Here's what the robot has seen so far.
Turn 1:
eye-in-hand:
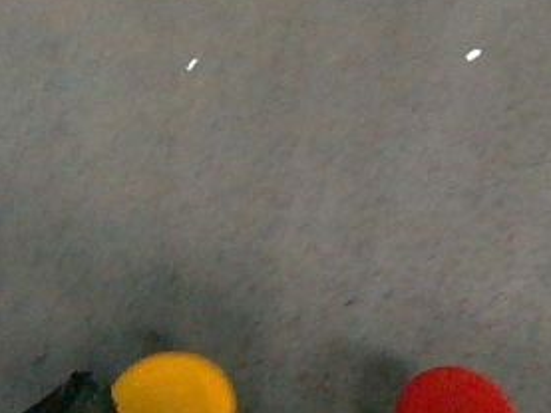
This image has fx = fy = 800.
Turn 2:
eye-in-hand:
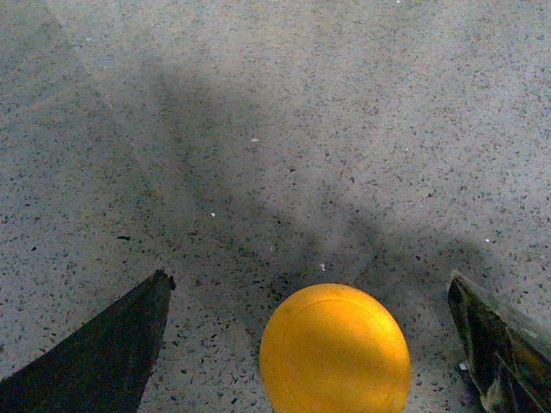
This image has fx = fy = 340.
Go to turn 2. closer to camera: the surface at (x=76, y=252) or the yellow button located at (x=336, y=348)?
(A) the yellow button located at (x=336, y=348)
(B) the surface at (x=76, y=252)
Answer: (A) the yellow button located at (x=336, y=348)
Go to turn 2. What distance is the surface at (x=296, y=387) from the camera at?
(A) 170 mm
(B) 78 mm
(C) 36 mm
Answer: (B) 78 mm
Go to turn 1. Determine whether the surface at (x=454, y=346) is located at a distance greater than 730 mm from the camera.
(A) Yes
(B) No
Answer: (B) No
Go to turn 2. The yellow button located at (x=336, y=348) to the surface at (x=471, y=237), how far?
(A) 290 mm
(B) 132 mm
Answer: (B) 132 mm
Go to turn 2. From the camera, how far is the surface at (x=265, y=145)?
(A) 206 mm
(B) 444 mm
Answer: (A) 206 mm
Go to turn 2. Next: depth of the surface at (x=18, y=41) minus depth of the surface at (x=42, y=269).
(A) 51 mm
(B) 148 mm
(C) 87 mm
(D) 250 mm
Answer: (C) 87 mm
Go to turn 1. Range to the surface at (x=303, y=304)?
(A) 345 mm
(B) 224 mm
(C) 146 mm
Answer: (A) 345 mm
